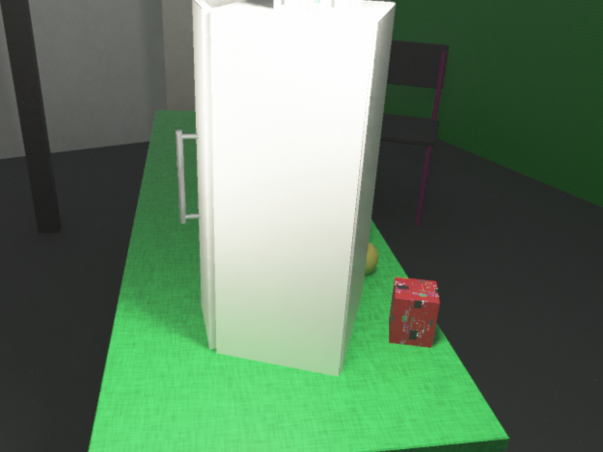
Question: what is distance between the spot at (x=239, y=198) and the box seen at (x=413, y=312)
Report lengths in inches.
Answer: about 15.1in

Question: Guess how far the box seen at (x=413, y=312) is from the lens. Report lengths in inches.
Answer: about 40.7in

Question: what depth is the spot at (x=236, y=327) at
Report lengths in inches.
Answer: about 38.8in

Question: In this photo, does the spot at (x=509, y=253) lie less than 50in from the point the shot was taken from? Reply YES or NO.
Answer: NO

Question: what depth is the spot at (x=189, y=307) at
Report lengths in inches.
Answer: about 44.8in

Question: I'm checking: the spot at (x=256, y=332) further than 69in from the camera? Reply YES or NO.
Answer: NO

